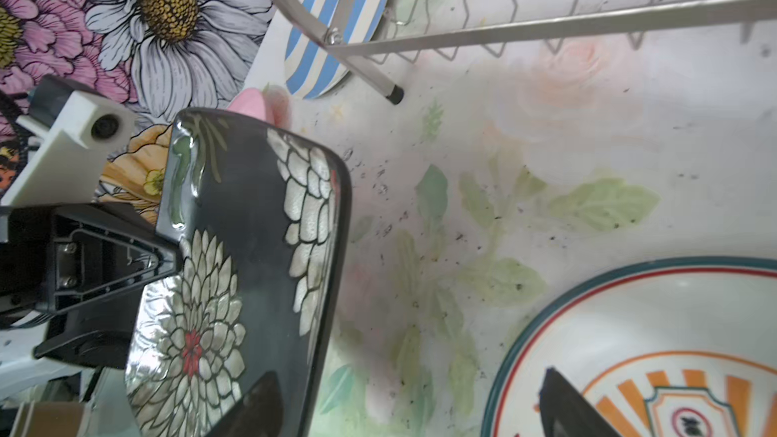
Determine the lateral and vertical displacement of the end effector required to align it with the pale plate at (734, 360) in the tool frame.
You'd move 13.5cm right and 3.3cm down.
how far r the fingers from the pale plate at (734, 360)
That's about 14.3cm.
